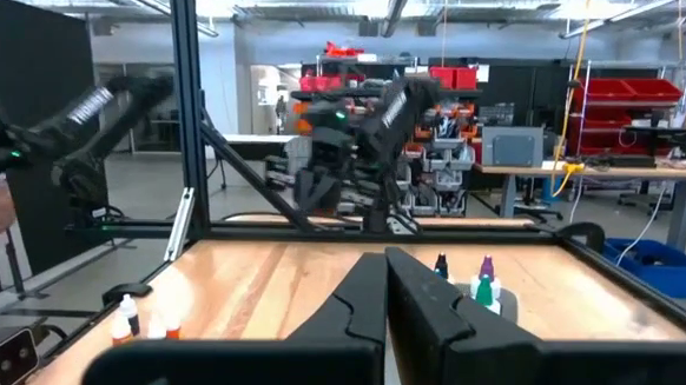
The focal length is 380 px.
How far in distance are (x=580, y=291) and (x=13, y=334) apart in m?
0.695

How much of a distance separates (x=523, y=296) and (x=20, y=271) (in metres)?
2.903

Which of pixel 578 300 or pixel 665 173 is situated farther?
pixel 665 173

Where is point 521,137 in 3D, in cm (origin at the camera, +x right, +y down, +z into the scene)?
(103.6, -32.2, 220.1)

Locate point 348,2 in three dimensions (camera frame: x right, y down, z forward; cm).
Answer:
(6.6, -231.8, 467.3)

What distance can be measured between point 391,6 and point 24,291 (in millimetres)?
4345

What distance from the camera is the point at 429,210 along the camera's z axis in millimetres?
2280

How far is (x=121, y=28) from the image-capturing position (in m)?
4.698

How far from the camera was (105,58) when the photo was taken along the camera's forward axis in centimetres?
471.9

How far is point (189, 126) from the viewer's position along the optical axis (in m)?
0.721

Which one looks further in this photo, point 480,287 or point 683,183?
point 683,183

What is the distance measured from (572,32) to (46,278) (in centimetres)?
583.5

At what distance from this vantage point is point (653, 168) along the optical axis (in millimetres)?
2272

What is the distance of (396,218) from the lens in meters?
0.779

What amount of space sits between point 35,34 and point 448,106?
253.2 cm

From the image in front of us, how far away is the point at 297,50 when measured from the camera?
4880 mm

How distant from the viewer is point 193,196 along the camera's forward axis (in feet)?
2.438

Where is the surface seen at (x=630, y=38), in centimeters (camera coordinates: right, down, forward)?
(353.9, -190.4, 464.3)

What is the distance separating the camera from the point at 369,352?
36 millimetres

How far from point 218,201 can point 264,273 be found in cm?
317.6

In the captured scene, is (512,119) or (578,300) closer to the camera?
(578,300)

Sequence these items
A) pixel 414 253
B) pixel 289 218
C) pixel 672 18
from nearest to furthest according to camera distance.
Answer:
pixel 414 253
pixel 289 218
pixel 672 18

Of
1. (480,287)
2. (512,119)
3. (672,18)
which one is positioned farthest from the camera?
(672,18)
